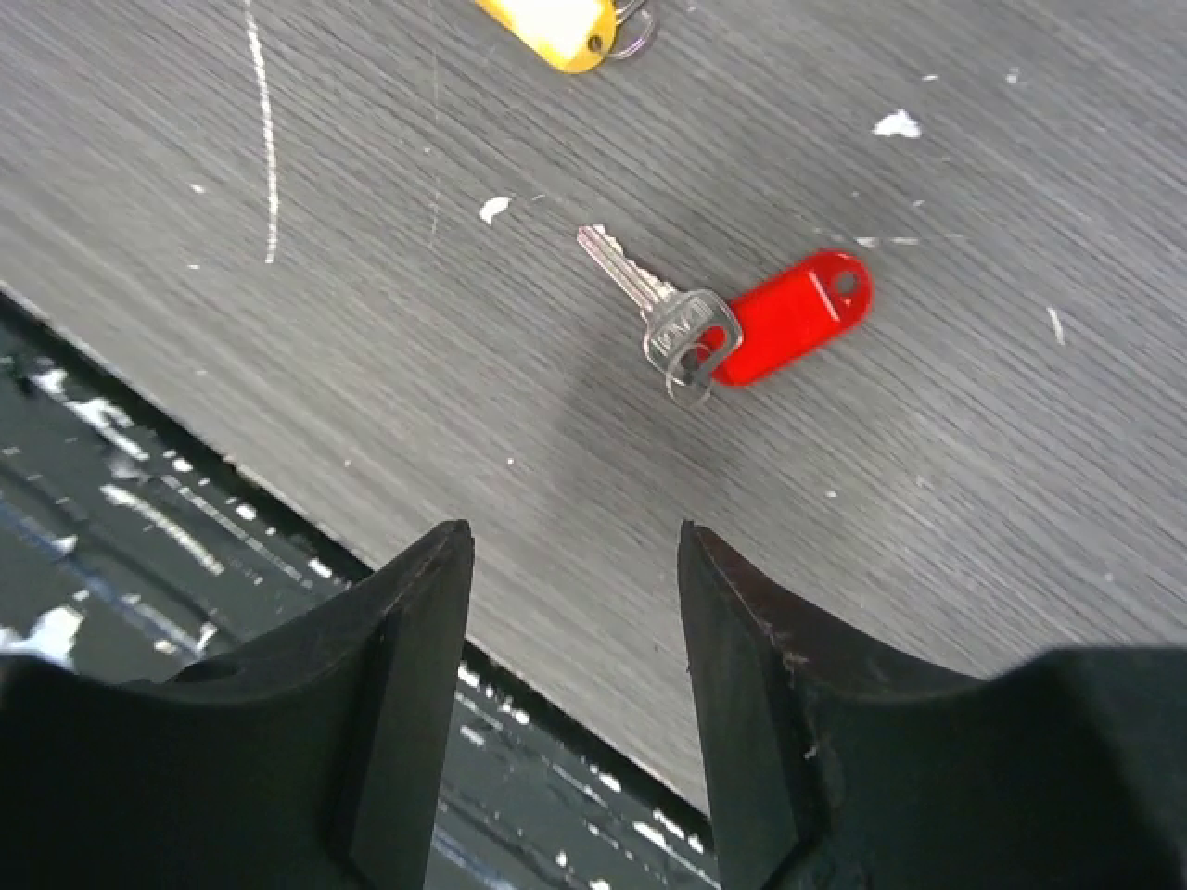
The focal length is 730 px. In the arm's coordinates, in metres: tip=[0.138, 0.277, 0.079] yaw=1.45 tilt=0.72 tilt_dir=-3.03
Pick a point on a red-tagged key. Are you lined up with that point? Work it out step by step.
Red-tagged key: pixel (809, 305)
Spot straight below the gripper: (619, 477)
Offset right in the image ≈ 0.050 m
Offset up in the image ≈ 0.048 m
Image right, in the arm's axes = (cos(yaw), sin(yaw)) = (cos(1.45), sin(1.45)) = (0.121, 0.993)
Image up, in the arm's axes = (-sin(yaw), cos(yaw)) = (-0.993, 0.121)
Move = offset right × image right + offset up × image up = 0.050 × (0.121, 0.993) + 0.048 × (-0.993, 0.121) = (-0.042, 0.055) m
New position = tip + move = (0.138, 0.277) + (-0.042, 0.055) = (0.096, 0.332) m
Distance to move = √((-0.042)² + 0.055²) = 0.069 m
Lined up (within 0.02 m)? 0.069 ≥ 0.02, so no
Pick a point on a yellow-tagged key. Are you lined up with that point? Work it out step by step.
Yellow-tagged key: pixel (566, 32)
Spot straight below the gripper: (619, 477)
Offset right in the image ≈ -0.013 m
Offset up in the image ≈ 0.117 m
Image right, in the arm's axes = (cos(yaw), sin(yaw)) = (cos(1.45), sin(1.45)) = (0.121, 0.993)
Image up, in the arm's axes = (-sin(yaw), cos(yaw)) = (-0.993, 0.121)
Move = offset right × image right + offset up × image up = -0.013 × (0.121, 0.993) + 0.117 × (-0.993, 0.121) = (-0.118, 0.001) m
New position = tip + move = (0.138, 0.277) + (-0.118, 0.001) = (0.020, 0.278) m
Distance to move = √((-0.118)² + 0.001²) = 0.118 m
Lined up (within 0.02 m)? 0.118 ≥ 0.02, so no
